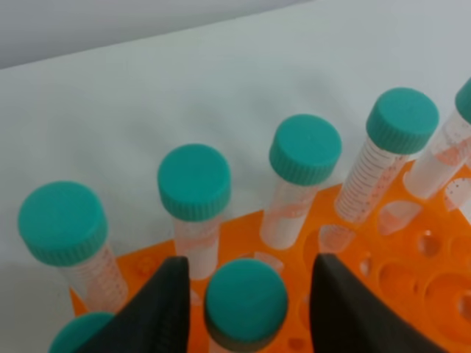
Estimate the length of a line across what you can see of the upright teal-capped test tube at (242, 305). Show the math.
True span ~ 1.9 cm
Opposite edges: (204, 305), (287, 305)
Apparent span = 287 - 204 = 83 px
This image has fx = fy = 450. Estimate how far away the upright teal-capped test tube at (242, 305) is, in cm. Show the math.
Distance = focal length * true span / apparent span = 450 * 1.9 / 83 = 10.3 cm
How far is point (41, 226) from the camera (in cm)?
10.9
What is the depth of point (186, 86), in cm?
29.6
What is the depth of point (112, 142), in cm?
26.8
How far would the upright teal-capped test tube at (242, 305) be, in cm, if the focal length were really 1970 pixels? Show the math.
Distance = focal length * true span / apparent span = 1970 * 1.9 / 83 = 45.1 cm
